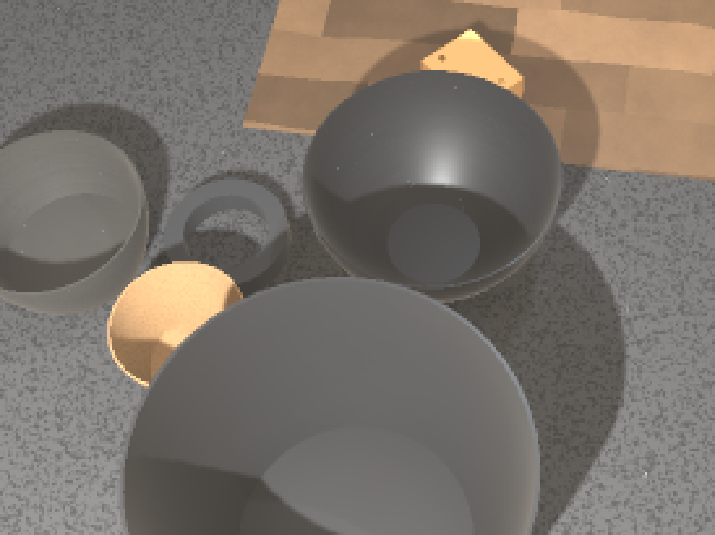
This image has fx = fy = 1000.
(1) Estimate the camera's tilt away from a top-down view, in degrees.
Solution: 29°
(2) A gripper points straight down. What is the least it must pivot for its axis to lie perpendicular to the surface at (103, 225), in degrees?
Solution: 0°
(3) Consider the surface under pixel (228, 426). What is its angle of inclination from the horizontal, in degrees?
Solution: 78°
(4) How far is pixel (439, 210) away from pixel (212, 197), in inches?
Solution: 8.0 in
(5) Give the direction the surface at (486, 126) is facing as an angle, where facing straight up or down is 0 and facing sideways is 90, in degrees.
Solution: 66°
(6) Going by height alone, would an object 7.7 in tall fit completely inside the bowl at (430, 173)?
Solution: nope
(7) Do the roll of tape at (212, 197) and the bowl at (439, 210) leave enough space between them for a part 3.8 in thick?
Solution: nope
